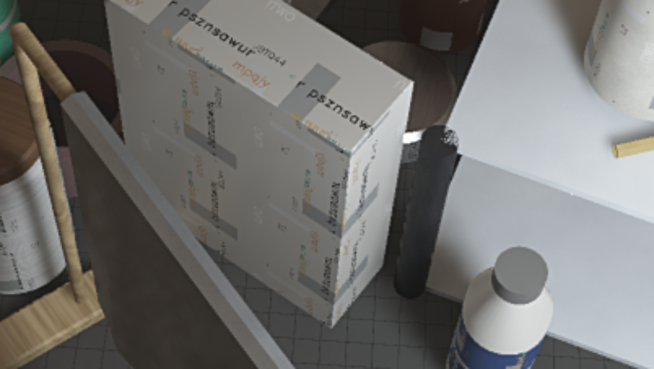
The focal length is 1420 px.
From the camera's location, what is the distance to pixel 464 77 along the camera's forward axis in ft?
3.323

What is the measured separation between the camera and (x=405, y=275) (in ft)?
2.931

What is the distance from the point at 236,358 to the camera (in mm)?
594

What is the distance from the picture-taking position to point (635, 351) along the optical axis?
90.0 centimetres

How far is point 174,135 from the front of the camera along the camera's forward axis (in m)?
0.841

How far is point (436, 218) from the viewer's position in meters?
0.832

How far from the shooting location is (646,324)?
910mm
